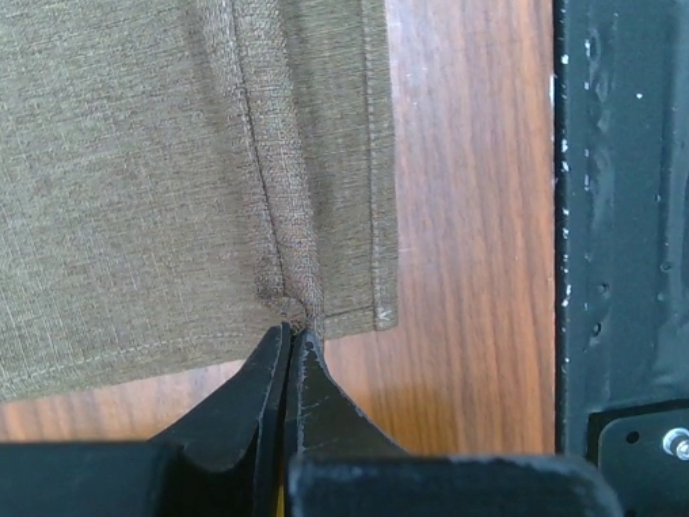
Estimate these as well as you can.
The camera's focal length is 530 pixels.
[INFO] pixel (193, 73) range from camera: 180 millimeters
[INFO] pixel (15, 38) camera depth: 170 millimeters
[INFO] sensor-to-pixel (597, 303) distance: 225 millimeters
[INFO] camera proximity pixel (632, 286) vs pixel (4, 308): pixel (4, 308)
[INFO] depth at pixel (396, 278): 214 millimeters
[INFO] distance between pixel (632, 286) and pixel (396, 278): 100 millimeters
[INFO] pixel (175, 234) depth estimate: 194 millimeters
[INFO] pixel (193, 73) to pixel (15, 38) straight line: 59 millimeters
